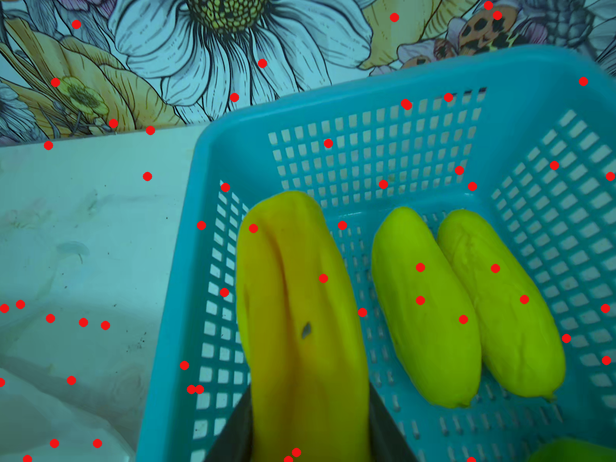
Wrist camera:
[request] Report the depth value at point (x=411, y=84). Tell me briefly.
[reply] About 7.3 in from the camera.
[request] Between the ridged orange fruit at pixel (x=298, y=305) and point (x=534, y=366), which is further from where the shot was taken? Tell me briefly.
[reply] Point (x=534, y=366).
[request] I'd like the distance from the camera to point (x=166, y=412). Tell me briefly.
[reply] 4.1 in, roughly.
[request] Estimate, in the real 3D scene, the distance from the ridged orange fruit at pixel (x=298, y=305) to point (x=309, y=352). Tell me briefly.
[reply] roughly 0.6 in
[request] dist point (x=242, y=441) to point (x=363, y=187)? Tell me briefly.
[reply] About 8.3 in apart.
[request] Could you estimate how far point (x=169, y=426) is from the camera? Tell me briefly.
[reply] 4.0 in from the camera.
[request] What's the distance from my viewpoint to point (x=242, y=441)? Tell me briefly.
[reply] Close to 2.6 in.
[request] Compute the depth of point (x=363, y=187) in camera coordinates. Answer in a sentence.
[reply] It's roughly 9.6 in from the lens.
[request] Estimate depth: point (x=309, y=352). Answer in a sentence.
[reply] Point (x=309, y=352) sits about 3.1 in away.
